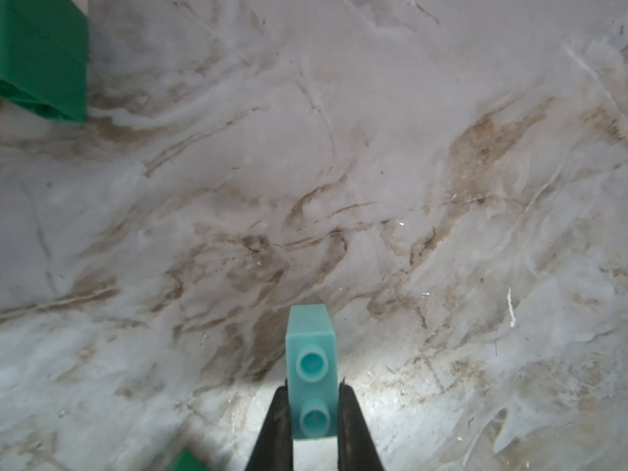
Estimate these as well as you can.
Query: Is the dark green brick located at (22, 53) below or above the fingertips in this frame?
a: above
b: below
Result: a
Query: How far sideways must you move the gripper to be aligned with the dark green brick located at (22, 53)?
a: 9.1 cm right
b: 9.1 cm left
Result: b
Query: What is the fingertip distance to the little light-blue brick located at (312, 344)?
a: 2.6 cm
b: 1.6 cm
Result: a
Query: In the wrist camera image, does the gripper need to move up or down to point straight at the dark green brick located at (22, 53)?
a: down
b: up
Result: b
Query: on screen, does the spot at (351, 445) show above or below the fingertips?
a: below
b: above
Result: a
